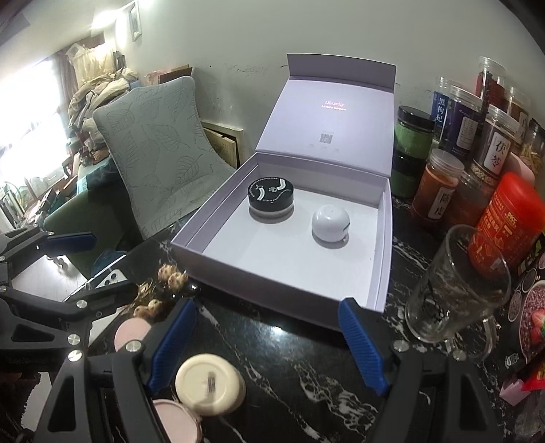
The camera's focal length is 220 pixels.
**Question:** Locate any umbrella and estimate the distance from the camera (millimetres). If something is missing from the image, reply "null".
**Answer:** null

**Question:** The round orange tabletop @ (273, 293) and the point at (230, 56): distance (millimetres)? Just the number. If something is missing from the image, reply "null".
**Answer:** null

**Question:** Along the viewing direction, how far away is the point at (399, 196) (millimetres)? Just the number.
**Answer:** 364

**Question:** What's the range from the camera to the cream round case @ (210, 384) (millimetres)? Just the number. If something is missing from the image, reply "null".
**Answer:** 131

